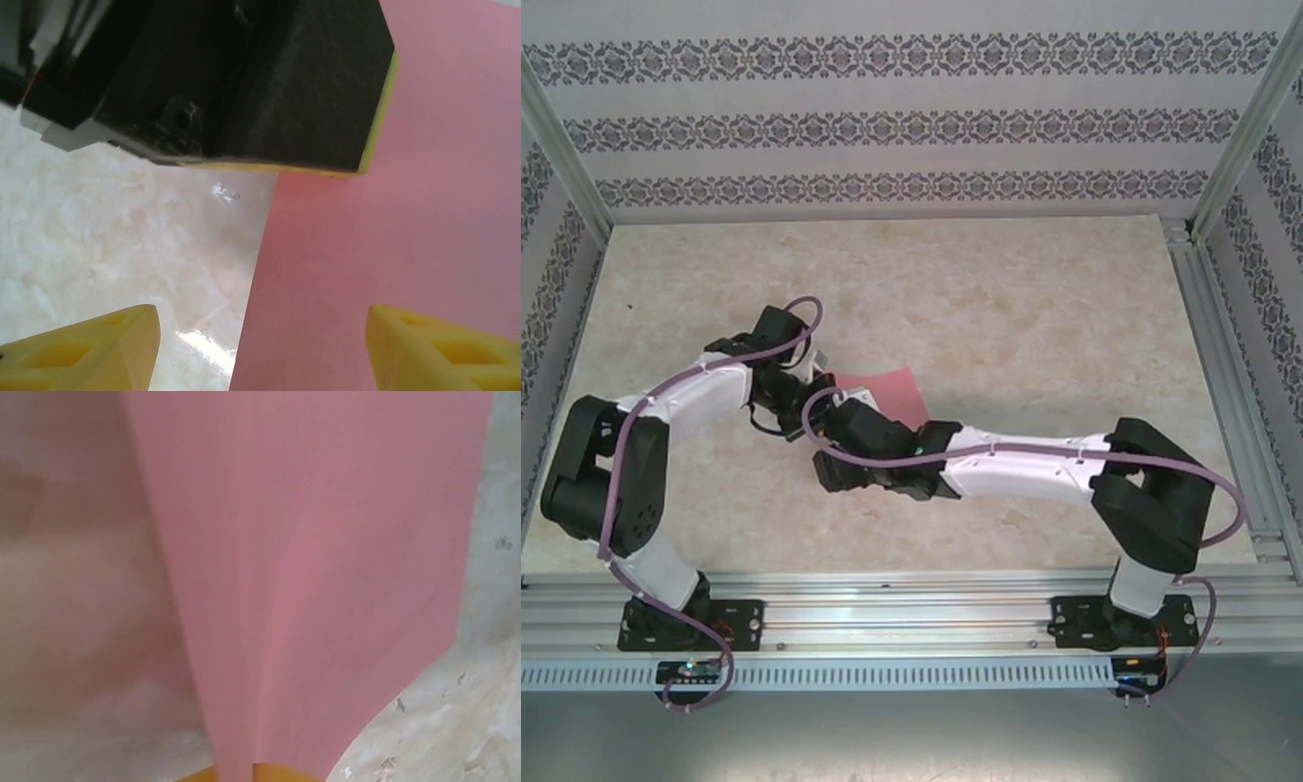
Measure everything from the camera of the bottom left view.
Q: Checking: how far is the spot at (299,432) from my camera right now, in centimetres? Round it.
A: It's 14cm away.
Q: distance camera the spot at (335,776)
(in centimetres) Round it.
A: 24cm from the camera.
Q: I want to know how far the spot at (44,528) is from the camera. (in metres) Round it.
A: 0.11m from the camera.
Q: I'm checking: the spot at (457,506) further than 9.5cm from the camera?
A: Yep.
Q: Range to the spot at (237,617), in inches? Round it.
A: Estimated at 6in.
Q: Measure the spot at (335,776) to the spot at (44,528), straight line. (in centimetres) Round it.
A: About 17cm apart.
